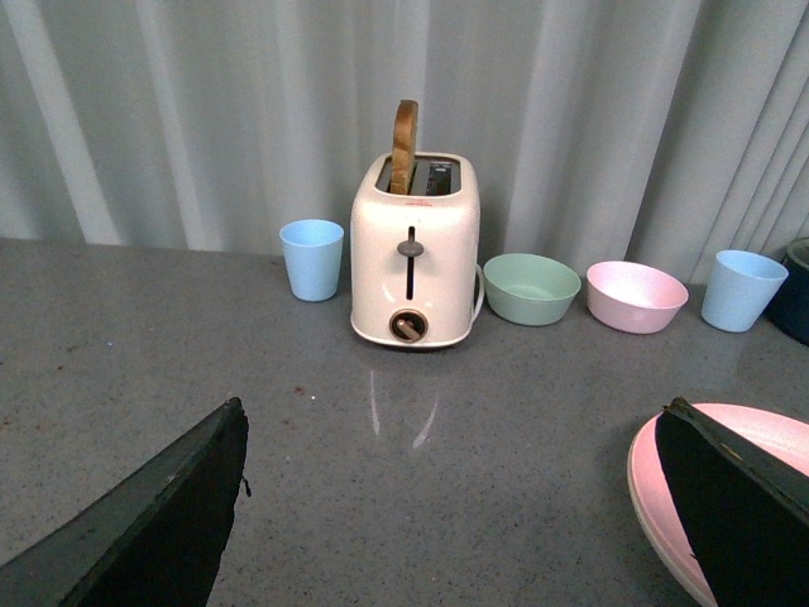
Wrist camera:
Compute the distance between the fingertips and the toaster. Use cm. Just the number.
37.1
